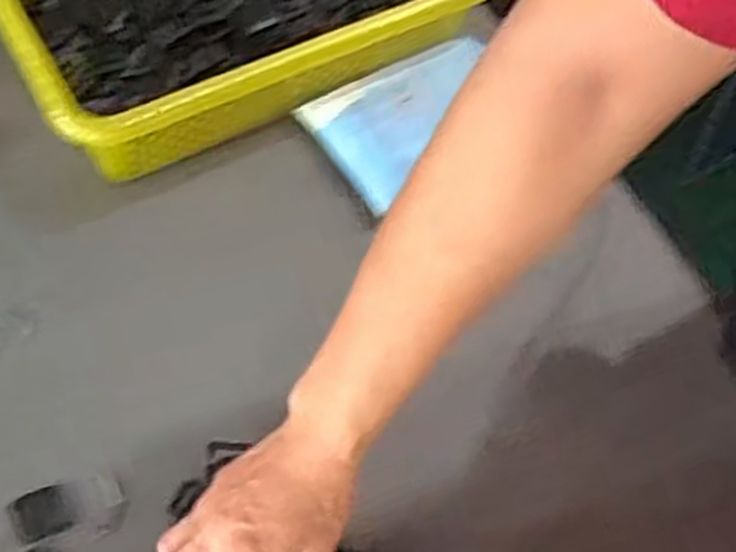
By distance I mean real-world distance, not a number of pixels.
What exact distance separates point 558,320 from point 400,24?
24.1 centimetres

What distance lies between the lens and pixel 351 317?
0.41 metres

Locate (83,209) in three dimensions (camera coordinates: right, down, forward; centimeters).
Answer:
(-21.1, -4.9, 62.3)

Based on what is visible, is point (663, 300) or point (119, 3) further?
point (119, 3)

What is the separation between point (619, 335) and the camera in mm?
620

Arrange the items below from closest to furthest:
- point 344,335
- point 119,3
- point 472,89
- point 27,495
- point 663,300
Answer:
point 472,89 < point 344,335 < point 27,495 < point 663,300 < point 119,3

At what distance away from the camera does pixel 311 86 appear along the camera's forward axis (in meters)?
0.65

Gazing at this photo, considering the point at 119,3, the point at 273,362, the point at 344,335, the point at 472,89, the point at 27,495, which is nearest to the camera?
the point at 472,89

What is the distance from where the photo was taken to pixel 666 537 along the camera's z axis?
0.54 meters

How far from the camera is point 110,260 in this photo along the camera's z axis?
597mm

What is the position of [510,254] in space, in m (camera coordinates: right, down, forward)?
(0.061, -0.008, 0.380)

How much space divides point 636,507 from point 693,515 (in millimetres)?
34

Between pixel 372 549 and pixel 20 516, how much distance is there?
0.725 feet

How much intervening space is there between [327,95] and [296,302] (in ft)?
0.59

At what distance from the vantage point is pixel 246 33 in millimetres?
697

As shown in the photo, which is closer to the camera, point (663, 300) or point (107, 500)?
point (107, 500)

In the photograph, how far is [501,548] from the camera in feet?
1.77

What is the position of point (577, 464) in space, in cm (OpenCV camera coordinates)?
(13.7, 12.5, 56.5)

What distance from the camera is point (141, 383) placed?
0.55m

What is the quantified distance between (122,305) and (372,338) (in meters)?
0.25

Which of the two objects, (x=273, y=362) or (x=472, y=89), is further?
(x=273, y=362)

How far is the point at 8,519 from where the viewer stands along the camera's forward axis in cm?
49.7

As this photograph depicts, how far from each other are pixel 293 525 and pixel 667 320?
0.33 m
